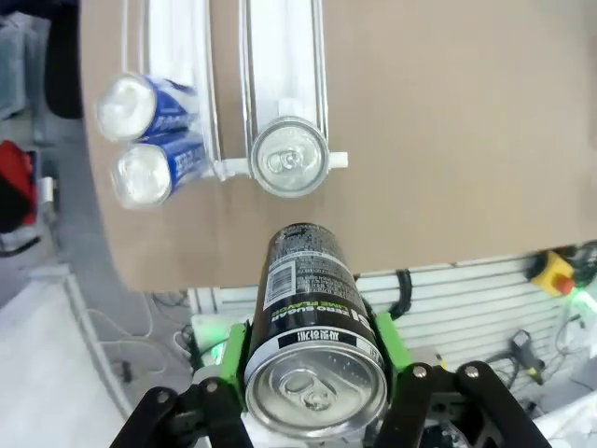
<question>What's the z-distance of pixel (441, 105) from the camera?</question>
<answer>around 35.6 cm</answer>
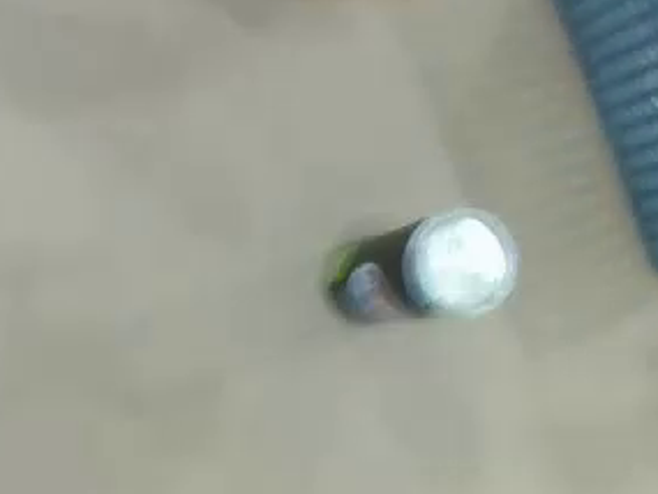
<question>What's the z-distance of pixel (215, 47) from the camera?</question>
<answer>around 53.3 cm</answer>
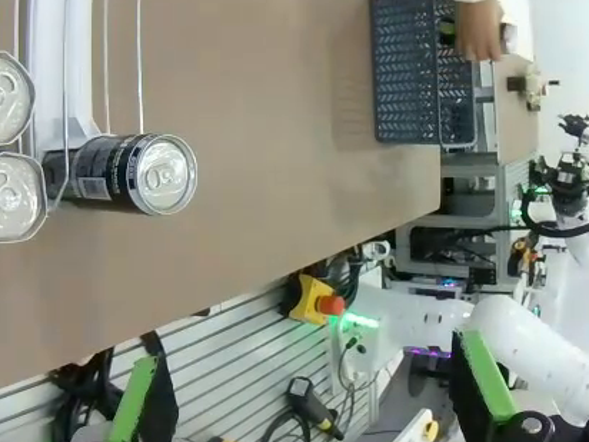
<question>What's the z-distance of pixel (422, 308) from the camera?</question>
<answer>around 102.0 cm</answer>
